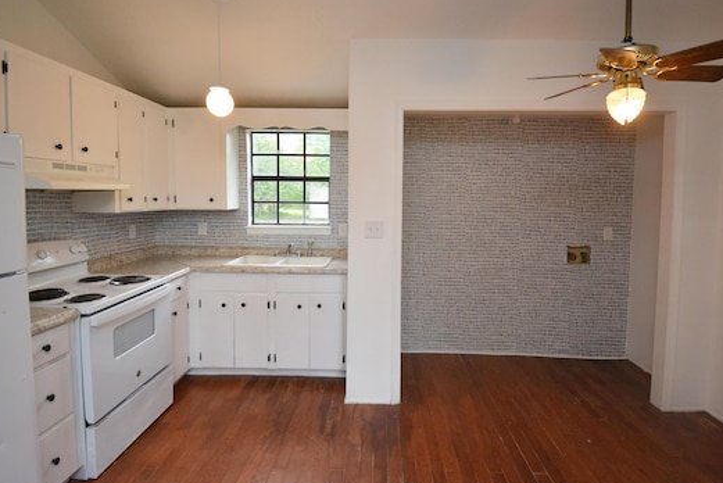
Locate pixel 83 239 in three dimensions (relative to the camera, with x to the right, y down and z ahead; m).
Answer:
(-2.10, -0.02, 2.78)

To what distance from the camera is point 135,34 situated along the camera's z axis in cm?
260

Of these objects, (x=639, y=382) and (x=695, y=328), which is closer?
(x=695, y=328)

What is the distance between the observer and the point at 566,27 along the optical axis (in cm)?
228

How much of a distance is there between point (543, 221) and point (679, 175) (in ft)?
3.53

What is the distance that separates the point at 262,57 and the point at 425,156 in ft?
5.34

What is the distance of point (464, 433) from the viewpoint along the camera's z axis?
93.6 inches

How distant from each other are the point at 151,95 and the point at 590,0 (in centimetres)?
350

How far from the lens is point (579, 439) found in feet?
7.58

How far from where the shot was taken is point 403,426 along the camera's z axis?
2.46 meters

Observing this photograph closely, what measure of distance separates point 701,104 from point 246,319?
12.0 feet

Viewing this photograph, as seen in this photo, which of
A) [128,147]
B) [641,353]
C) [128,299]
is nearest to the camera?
[128,299]

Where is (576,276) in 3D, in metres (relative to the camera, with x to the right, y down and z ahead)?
(2.02, 0.33, 3.40)

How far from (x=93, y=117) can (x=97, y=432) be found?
1888 millimetres

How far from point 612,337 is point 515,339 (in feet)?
2.91

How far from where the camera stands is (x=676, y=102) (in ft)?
7.85

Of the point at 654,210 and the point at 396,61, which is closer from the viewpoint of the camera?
the point at 396,61

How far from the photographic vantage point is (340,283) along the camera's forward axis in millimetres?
2949

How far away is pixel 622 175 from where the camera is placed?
326 centimetres

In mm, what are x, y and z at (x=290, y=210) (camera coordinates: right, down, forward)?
(-709, -321, 3638)

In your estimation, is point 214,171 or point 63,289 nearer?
point 63,289

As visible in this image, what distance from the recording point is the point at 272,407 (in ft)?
8.73

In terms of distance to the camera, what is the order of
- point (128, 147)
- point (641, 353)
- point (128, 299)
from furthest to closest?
point (641, 353) > point (128, 147) > point (128, 299)
